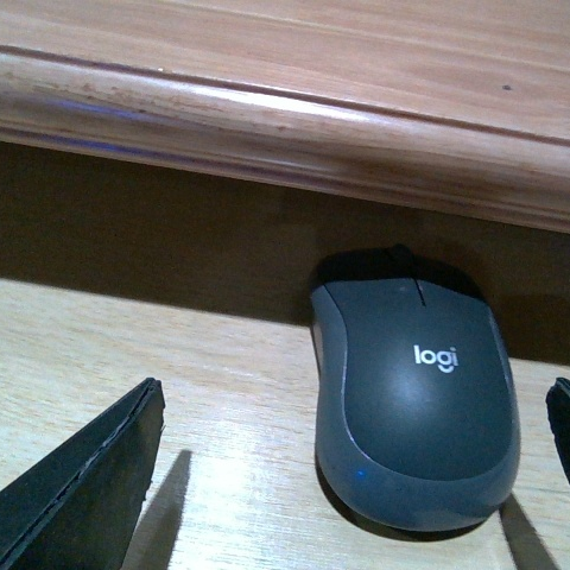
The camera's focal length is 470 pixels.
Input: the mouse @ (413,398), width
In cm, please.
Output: 5.3 cm
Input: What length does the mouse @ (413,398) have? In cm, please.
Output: 8.2 cm
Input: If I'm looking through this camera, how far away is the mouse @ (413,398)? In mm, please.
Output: 118 mm
